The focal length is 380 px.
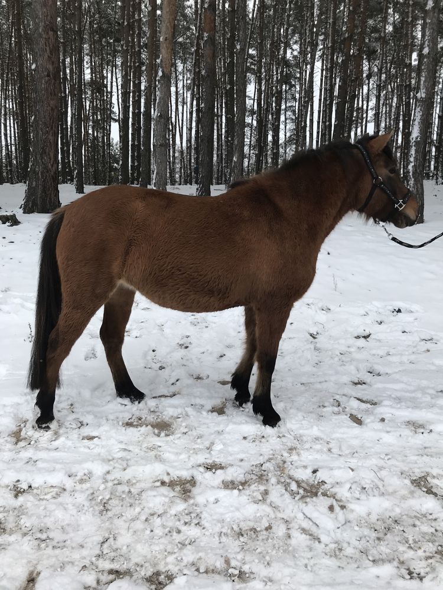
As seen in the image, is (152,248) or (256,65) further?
(256,65)

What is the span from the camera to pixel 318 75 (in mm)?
32344

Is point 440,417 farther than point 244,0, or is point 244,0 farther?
point 244,0

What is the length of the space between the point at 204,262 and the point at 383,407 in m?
1.97

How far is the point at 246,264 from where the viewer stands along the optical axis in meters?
3.05

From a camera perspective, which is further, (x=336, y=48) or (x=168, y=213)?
(x=336, y=48)

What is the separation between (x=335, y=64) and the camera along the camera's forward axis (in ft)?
73.2

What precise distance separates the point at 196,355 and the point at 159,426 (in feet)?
4.74

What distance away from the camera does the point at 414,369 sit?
4.11 meters

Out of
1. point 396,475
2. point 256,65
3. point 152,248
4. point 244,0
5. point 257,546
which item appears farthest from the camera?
point 256,65

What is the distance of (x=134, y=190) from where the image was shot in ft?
10.1

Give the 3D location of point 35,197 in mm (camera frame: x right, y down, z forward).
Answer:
(-4367, -2298, 9031)

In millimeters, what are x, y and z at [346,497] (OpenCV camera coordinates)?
(723, 1170, 2223)

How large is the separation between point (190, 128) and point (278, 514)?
3037 cm

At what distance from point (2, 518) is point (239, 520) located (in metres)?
1.23

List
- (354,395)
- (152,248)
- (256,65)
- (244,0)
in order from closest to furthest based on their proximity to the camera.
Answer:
1. (152,248)
2. (354,395)
3. (244,0)
4. (256,65)

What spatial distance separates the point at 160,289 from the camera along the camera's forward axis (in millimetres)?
3014

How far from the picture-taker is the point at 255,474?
2412 mm

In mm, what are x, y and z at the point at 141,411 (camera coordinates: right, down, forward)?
(-663, 967, 3184)

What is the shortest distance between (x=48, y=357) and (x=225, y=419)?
1.47m

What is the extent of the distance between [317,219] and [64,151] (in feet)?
76.5

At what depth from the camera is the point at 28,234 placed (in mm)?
7676

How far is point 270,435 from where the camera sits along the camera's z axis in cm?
290
